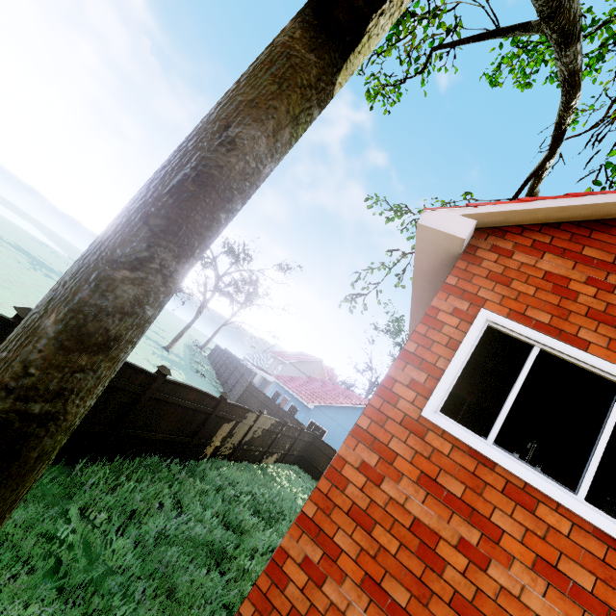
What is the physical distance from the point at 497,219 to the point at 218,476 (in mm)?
10638

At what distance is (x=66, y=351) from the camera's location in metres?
1.67

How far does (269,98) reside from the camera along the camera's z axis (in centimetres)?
194

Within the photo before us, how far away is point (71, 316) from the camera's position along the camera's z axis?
1673 millimetres

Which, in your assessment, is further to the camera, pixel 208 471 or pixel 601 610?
pixel 208 471

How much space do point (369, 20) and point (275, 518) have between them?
39.5ft

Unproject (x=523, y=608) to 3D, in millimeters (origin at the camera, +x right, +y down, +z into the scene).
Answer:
(1681, 2350, 2406)

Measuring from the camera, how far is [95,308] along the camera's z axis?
170 centimetres

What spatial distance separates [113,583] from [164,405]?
12.1 ft

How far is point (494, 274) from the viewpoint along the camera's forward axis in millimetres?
3660

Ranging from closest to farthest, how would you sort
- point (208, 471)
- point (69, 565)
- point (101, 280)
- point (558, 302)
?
point (101, 280)
point (558, 302)
point (69, 565)
point (208, 471)

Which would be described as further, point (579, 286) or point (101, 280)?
point (579, 286)

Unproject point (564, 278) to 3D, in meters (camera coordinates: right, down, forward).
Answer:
(2.86, -0.33, 3.44)

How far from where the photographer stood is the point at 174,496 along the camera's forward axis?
26.1ft

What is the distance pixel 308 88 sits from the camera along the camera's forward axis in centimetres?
204

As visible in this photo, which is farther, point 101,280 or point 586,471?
point 586,471

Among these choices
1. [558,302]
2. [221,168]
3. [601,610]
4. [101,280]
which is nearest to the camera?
[101,280]

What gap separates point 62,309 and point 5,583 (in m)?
4.50

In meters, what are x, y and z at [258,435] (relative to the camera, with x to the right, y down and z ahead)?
(-2.15, 5.53, 13.34)

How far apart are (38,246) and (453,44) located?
144 ft

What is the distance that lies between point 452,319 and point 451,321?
4 centimetres

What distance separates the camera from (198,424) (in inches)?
371

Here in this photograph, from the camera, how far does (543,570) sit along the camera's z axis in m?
2.47
